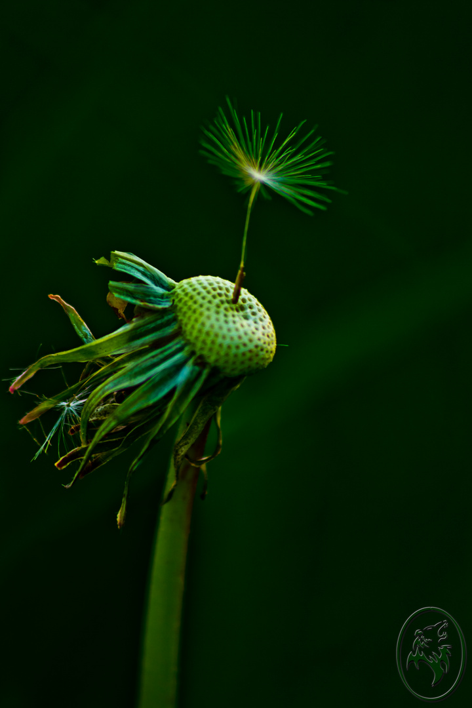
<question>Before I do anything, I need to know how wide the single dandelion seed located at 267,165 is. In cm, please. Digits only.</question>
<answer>1.2</answer>
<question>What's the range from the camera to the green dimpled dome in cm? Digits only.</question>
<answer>5.3</answer>
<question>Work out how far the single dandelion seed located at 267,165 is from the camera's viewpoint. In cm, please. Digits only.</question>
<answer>6.0</answer>
